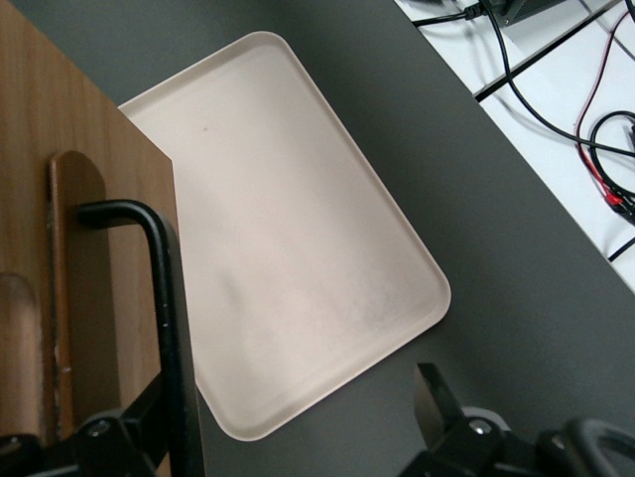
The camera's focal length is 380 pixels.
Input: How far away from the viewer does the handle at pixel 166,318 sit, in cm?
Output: 12.3 cm.
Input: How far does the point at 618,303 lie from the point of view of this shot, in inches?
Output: 15.6 in.
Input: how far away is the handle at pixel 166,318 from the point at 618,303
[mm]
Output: 455 mm.
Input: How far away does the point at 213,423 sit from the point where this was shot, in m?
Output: 0.377 m.
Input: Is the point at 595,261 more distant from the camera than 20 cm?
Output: Yep.
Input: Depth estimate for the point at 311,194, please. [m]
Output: 0.414 m.
